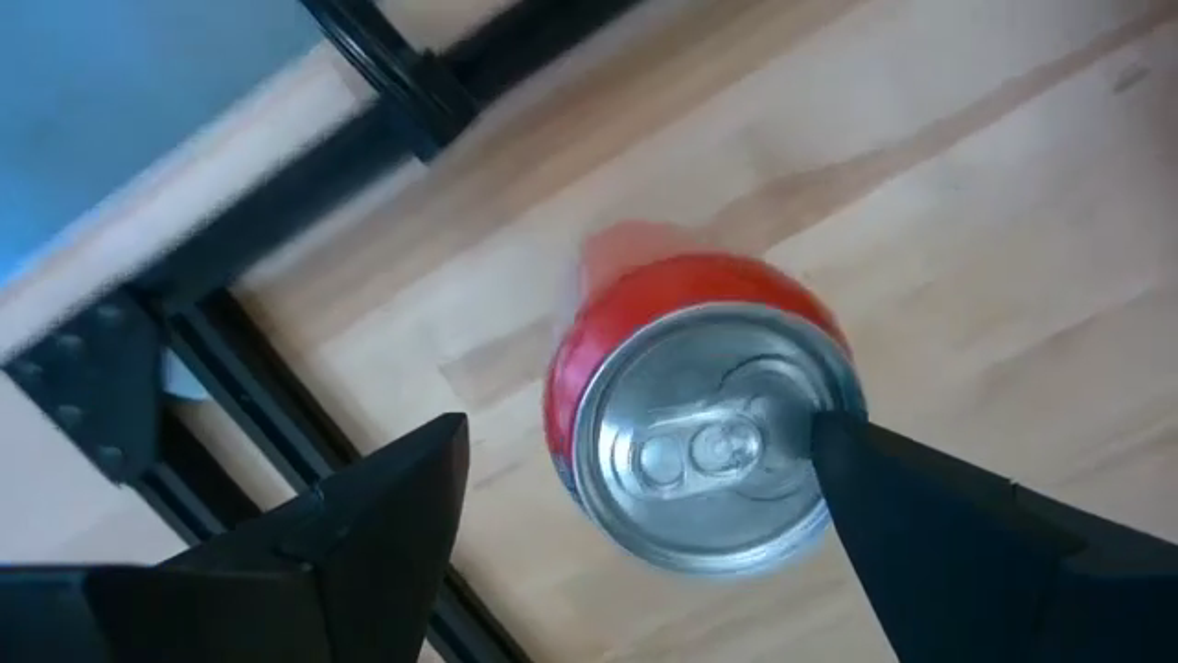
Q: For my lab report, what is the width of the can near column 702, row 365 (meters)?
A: around 0.049 meters
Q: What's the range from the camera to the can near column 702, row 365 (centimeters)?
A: around 10.2 centimeters
